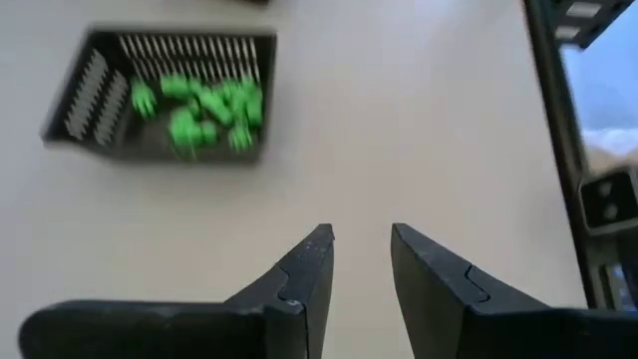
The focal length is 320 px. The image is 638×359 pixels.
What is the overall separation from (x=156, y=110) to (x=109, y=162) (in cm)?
6.0

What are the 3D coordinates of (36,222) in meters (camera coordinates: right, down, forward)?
(-0.224, 0.032, 0.251)

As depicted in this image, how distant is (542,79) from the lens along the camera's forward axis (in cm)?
33.1

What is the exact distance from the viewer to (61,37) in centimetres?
32.5

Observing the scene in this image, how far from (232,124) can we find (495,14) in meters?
0.320

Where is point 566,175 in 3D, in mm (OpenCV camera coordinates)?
(219, -7, 286)

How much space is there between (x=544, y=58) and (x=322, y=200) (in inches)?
11.29

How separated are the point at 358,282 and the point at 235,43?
0.217m

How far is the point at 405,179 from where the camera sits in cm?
27.8

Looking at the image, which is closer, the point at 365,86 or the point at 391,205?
the point at 391,205

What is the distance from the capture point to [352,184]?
274mm

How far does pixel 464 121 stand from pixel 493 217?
0.095 metres

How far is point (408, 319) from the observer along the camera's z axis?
3.46 inches

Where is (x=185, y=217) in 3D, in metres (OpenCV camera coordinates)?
(-0.109, 0.028, 0.258)

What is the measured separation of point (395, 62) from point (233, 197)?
210mm

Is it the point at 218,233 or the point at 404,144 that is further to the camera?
the point at 404,144

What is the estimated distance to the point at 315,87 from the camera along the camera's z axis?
1.027 ft

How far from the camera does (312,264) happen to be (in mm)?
74

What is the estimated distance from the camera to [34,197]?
0.850 feet

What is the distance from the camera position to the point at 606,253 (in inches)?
9.71

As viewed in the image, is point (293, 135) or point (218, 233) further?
point (293, 135)
